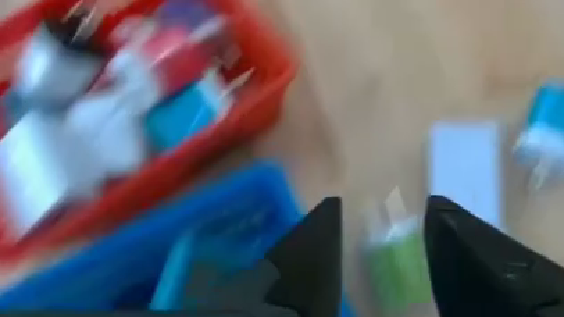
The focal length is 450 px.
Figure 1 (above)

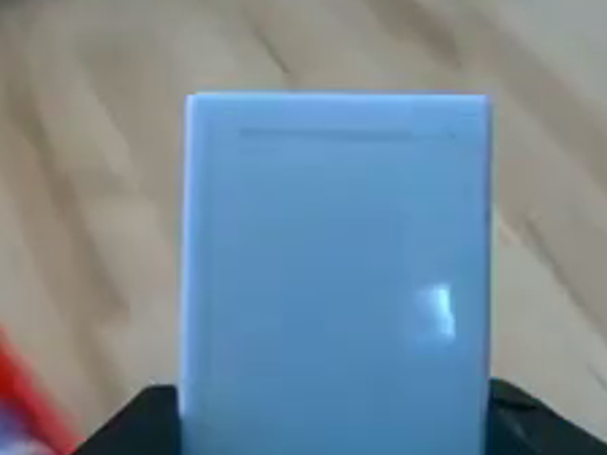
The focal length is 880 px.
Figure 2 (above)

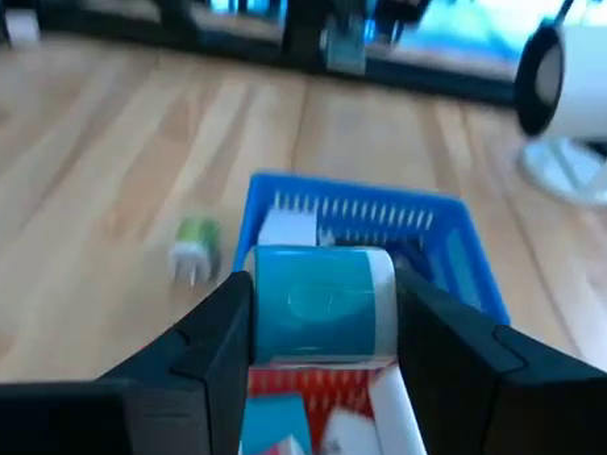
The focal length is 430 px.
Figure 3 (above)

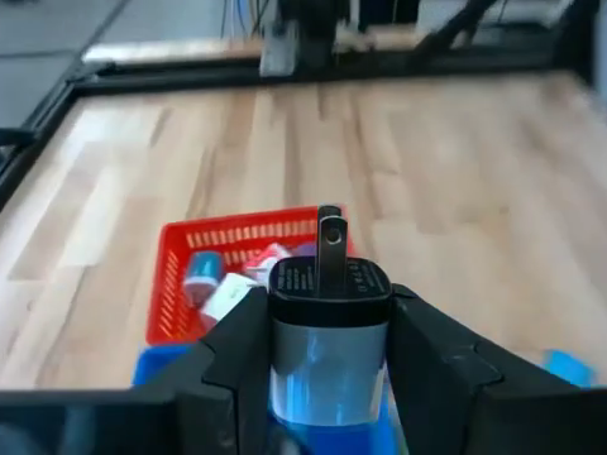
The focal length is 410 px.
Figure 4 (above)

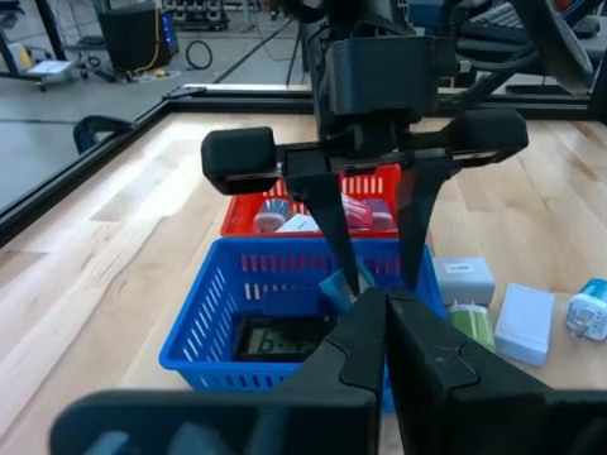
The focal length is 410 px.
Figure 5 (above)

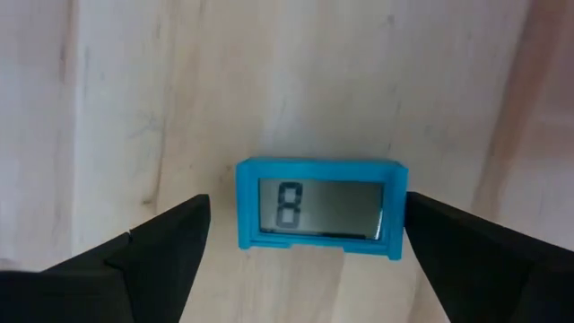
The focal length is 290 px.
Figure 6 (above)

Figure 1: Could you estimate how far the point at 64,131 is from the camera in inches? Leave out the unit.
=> 8.8
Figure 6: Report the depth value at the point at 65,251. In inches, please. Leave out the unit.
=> 6.2
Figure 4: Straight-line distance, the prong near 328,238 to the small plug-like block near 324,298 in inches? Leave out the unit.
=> 0.6
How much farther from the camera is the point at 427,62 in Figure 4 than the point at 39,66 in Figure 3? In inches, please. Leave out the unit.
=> 4.5
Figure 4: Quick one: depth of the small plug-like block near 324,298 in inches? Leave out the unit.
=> 3.5
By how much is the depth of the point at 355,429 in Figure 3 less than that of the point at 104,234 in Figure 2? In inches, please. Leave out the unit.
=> 7.9
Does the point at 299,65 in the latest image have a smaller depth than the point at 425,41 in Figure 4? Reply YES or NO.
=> YES
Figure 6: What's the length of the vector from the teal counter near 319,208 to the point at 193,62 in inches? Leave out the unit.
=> 3.3
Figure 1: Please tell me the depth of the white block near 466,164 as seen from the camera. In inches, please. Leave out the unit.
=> 8.4
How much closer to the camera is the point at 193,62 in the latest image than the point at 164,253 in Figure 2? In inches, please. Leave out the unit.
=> 10.3
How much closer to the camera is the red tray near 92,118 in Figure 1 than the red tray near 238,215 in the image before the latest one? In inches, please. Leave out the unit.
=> 4.4
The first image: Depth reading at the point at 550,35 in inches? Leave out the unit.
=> 9.4
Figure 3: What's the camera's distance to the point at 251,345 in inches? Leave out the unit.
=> 3.7
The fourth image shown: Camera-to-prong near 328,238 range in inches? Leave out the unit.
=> 3.8
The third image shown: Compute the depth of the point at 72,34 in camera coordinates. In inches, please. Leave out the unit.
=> 21.3
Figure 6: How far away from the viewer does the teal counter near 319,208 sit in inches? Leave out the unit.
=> 4.6
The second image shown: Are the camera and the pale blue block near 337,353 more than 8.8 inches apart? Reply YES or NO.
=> NO
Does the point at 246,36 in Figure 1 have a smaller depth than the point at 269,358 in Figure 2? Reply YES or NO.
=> NO
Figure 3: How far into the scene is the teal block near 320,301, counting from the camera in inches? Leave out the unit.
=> 4.0
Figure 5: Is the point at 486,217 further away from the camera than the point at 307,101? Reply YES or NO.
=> NO
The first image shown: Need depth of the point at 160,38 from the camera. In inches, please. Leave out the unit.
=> 9.0
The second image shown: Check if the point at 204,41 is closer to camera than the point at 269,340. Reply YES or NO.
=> NO
